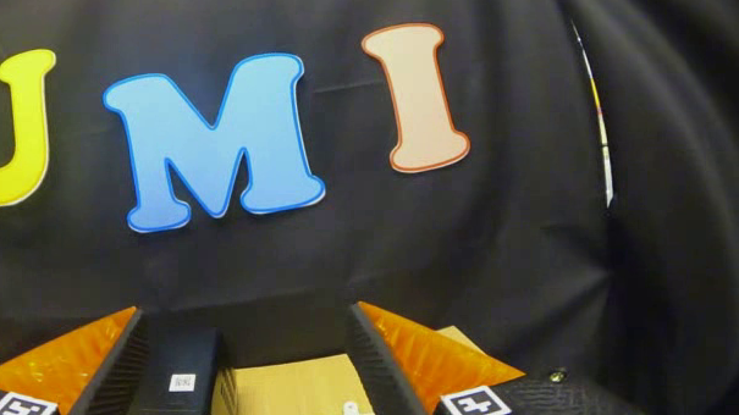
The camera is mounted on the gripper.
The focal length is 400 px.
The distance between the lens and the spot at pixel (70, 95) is 48.1 cm.
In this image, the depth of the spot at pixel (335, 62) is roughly 62.7 cm.
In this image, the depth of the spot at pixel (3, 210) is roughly 46.5 cm.
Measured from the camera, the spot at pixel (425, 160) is 69.2 cm away.
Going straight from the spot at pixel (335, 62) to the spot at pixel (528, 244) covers 54.9 cm.
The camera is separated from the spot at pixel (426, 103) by 67.8 cm.
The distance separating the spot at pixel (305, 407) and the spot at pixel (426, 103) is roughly 61.6 cm.
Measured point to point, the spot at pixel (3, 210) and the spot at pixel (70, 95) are 27.8 cm apart.
